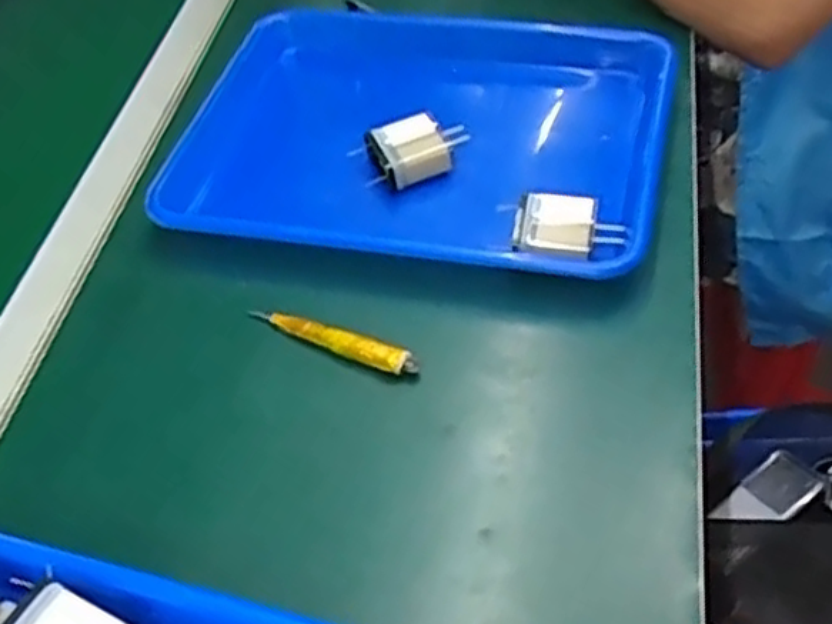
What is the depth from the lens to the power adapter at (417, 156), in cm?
62.8
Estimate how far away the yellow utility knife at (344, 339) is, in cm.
54.6
